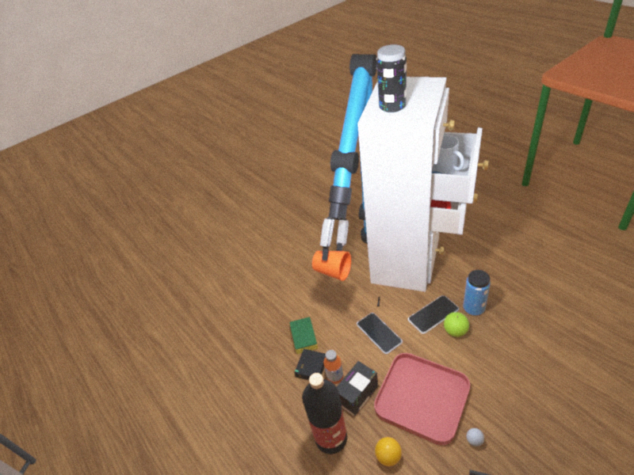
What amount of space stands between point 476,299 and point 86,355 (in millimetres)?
1276

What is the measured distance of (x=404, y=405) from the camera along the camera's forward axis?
1.304 m

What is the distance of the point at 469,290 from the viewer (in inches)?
55.96

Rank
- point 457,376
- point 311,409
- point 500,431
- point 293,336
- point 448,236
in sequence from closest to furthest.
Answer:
point 311,409 → point 500,431 → point 457,376 → point 293,336 → point 448,236

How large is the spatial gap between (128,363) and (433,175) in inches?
44.05

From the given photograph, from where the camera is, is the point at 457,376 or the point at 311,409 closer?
the point at 311,409

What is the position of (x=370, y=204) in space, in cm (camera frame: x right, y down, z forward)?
(15.7, -9.6, 138.2)

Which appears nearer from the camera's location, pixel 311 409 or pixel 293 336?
pixel 311 409

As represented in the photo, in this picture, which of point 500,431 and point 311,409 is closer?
point 311,409

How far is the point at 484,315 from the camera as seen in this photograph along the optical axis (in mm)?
1483

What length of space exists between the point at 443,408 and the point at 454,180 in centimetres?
62.2

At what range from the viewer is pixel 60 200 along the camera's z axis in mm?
2245

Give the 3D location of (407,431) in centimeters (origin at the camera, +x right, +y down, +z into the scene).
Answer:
(24.1, 51.7, 125.4)

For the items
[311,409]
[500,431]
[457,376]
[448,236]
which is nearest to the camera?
[311,409]

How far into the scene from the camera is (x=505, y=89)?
8.038 feet

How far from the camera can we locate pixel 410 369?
138.0cm

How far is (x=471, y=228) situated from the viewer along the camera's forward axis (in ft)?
5.783

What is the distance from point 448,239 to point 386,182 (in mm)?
544

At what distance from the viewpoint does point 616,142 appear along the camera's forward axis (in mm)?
2014

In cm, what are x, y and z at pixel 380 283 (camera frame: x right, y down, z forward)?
(21.7, 16.0, 162.4)

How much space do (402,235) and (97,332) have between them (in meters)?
1.093

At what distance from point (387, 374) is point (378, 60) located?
85.3 centimetres

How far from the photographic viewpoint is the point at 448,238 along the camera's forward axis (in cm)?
174.0
